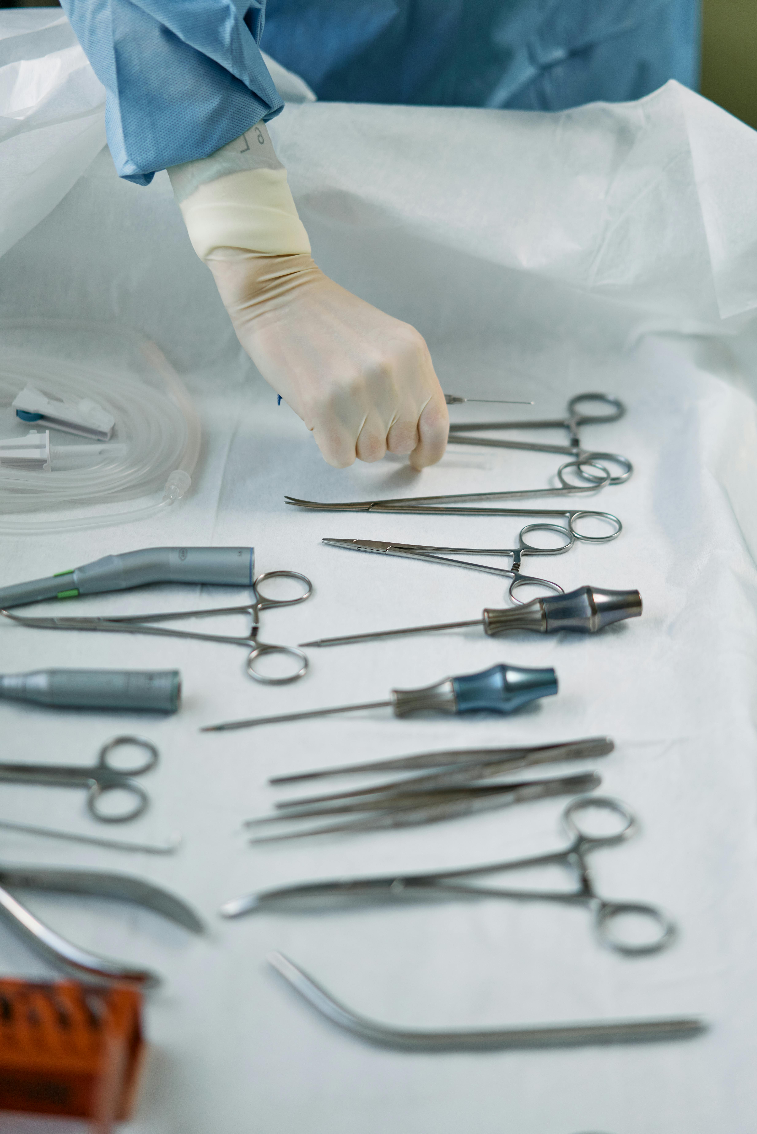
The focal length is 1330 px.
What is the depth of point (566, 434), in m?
0.824
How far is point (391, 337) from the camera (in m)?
0.731
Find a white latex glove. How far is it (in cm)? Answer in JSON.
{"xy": [308, 313], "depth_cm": 73.6}
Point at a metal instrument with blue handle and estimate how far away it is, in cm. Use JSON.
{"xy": [442, 695], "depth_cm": 59.2}
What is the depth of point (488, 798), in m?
0.557
